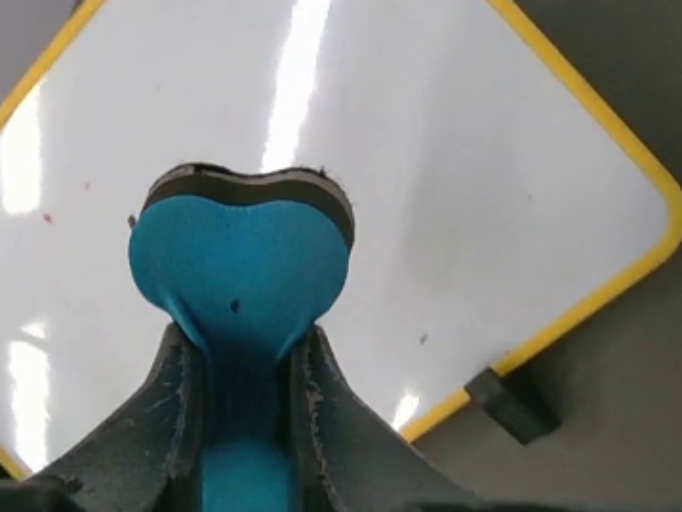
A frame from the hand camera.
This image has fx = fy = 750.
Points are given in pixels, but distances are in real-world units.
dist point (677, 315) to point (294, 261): 7.5 inches.
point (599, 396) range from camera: 11.0 inches.
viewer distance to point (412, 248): 11.3 inches.
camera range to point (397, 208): 11.1 inches.
